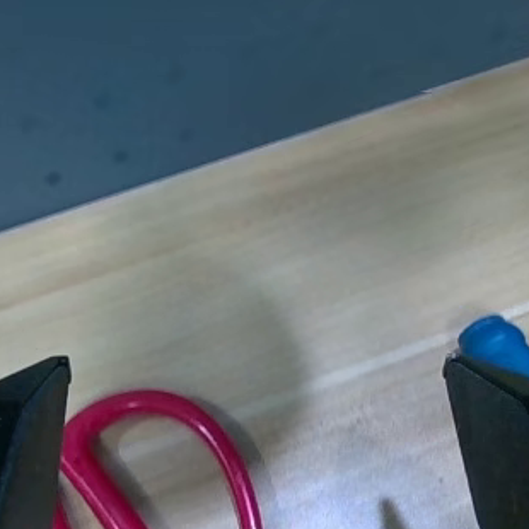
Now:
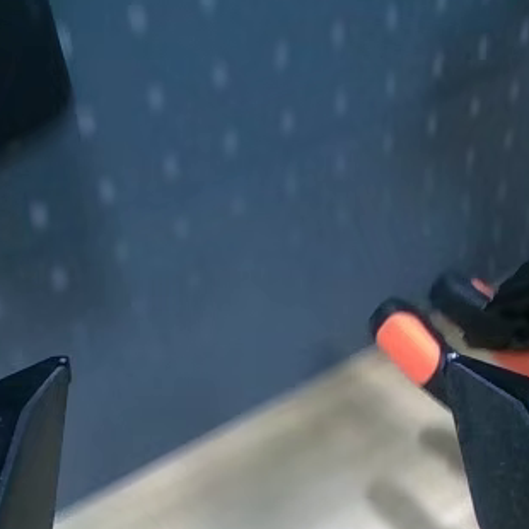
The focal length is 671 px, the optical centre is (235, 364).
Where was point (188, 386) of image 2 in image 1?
[346, 25]
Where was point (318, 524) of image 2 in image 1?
[475, 240]
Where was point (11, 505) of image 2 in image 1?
on the gripper
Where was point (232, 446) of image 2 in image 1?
[375, 130]
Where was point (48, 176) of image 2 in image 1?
out of view
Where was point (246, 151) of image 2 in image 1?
out of view
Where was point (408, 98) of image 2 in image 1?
out of view
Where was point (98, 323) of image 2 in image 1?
out of view
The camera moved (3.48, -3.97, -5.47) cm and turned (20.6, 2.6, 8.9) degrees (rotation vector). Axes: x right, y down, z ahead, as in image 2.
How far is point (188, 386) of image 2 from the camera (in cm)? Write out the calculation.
Match in image 1: (346, 25)
Lens distortion: small
Corrected for the turn = (346, 25) rotated by (-20.6, -2.6, -8.9) degrees = (275, 282)
Shift in y = 282 - 386 = -104 px
Pixels from centre = 282 - 364 = -82 px
Depth = (focal length * move down - pixels from centre * move ahead) / shift = (671 * (-3.97) - (-82) * (-5.47)) / (-104) = (-2663.87 - 448.54) / (-104) = -3112.41 / (-104) = 29.9 cm
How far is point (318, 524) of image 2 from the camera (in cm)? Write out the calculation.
Match in image 1: (475, 240)
Lens distortion: small
Corrected for the turn = (475, 240) rotated by (-20.6, -2.6, -8.9) degrees = (436, 450)
Shift in x = 436 - 318 = 118 px
Pixels from centre = 436 - 235 = 201 px
Depth = (focal length * move right - pixels from centre * move ahead) / shift = (671 * 3.48 - 201 * (-5.47)) / 118 = (2335.08 - (-1099.47)) / 118 = 3434.55 / 118 = 29.1 cm
